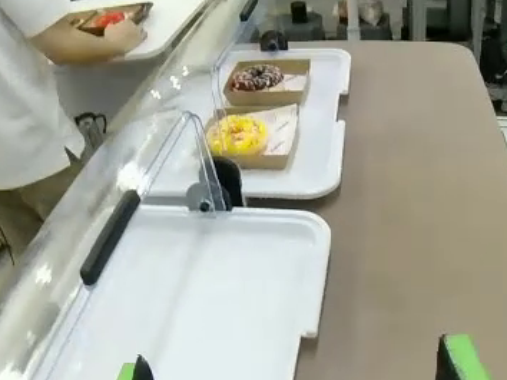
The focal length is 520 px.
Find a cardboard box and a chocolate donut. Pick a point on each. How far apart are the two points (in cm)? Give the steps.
Cardboard box: pixel (294, 66), depth ≈ 95.8 cm
Chocolate donut: pixel (261, 76), depth ≈ 89.7 cm
Offset across the image ≈ 7.4 cm
Depth offset = 95.8 - 89.7 = 6.1 cm
Total distance = √(offset across the image² + depth offset²) = √(7.4² + 6.1²) = 9.6 cm
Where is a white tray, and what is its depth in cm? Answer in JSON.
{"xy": [211, 296], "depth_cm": 56.9}
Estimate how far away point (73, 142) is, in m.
1.099
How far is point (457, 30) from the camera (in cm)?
278.6
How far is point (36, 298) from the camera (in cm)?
34.6
